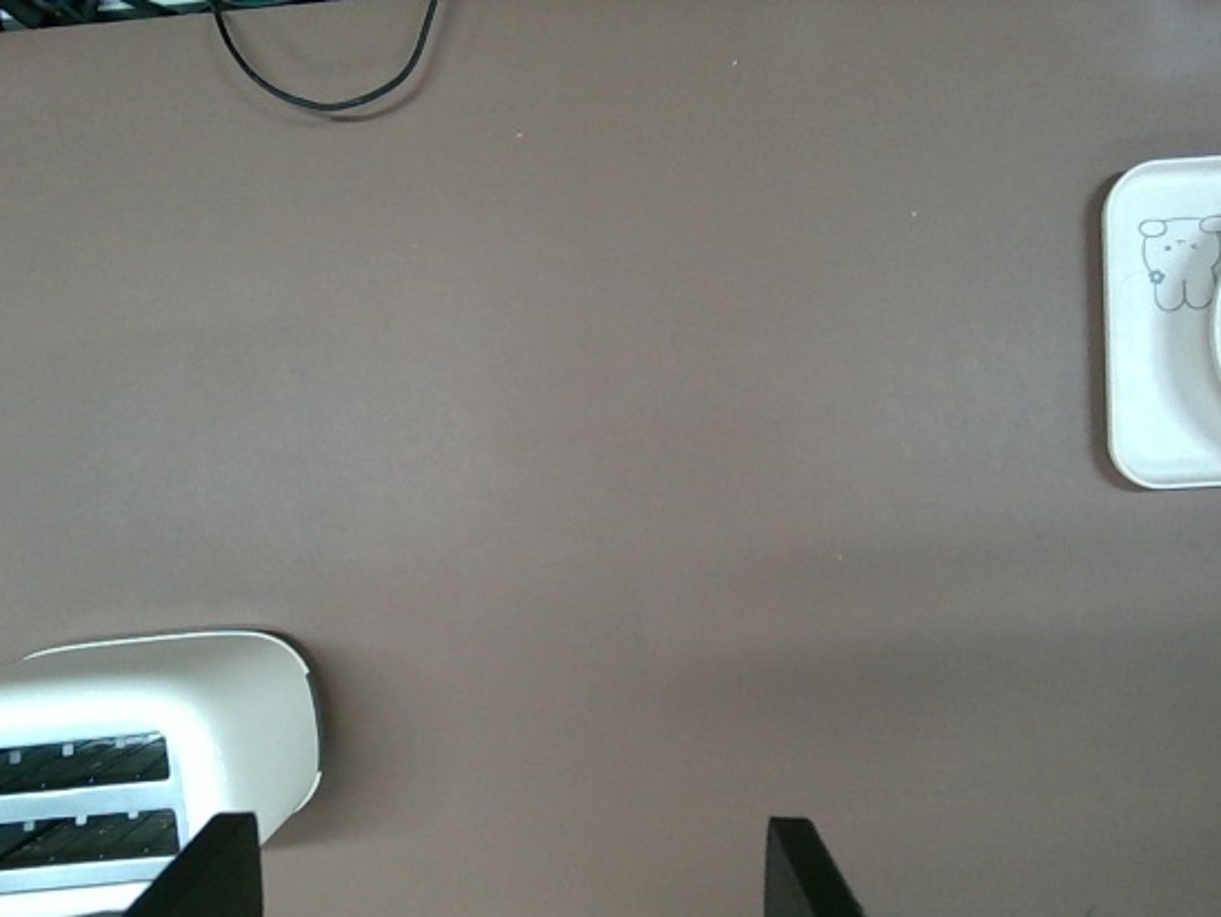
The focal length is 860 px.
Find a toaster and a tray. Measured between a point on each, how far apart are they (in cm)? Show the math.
Toaster: at (29, 789), depth ≈ 48.8 cm
Tray: at (1177, 216), depth ≈ 57.8 cm
Difference across the image ≈ 80.7 cm
Depth difference = 57.8 - 48.8 = 9.0 cm
Straight-line distance = √(difference across the image² + depth difference²) = √(80.7² + 9.0²) = 81.2 cm
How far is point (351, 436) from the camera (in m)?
0.605
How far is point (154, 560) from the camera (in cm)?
61.3
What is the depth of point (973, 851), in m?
0.610
